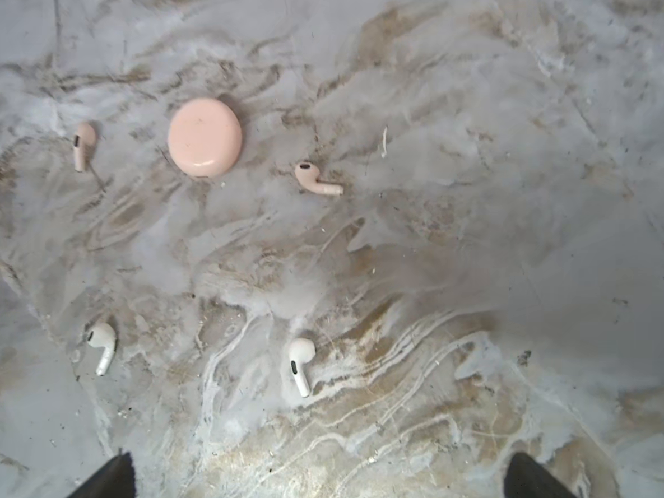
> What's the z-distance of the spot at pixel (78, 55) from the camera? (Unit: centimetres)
Roughly 29.0 cm from the viewpoint.
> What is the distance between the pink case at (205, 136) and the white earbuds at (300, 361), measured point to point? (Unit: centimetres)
It comes to 14.6 cm.
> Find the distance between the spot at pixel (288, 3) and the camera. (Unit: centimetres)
26.8 cm, roughly.
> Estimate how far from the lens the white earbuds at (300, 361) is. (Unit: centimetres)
Roughly 22.7 cm from the viewpoint.
